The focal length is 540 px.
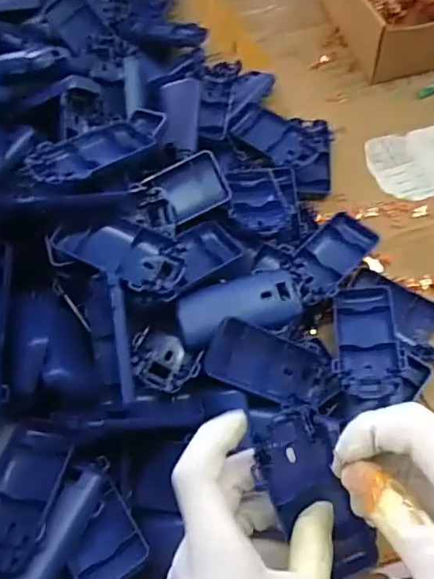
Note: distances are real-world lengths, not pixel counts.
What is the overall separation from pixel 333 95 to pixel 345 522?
0.44 m

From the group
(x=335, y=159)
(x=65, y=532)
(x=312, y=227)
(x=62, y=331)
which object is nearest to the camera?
(x=65, y=532)

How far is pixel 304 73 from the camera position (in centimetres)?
59.0

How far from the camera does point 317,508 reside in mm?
299

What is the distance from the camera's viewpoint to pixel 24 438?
37.0cm

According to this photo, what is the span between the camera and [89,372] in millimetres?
385

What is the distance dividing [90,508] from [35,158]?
0.24 m

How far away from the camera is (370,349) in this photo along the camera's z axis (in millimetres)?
417

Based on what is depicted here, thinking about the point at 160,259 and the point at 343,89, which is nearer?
the point at 160,259

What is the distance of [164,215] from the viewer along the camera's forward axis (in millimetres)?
423

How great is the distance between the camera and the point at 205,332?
1.287 ft

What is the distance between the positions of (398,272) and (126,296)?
0.25m

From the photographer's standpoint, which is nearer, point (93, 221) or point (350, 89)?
point (93, 221)

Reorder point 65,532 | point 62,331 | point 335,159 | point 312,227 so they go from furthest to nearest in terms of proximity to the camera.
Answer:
point 335,159 > point 312,227 > point 62,331 > point 65,532

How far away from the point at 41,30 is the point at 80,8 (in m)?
0.05

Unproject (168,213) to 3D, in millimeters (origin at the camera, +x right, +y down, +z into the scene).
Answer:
(-38, -59, 423)

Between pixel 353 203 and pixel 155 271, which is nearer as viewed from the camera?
pixel 155 271

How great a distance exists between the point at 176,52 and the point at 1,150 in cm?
26.5

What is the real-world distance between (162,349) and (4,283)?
0.12 metres

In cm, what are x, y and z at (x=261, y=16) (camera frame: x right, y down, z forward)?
(5.3, -32.7, 64.6)

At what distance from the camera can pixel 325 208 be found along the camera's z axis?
1.673 feet

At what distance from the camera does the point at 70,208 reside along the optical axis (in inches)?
15.83

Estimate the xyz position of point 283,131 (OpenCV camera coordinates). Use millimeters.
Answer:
(65, -155, 530)
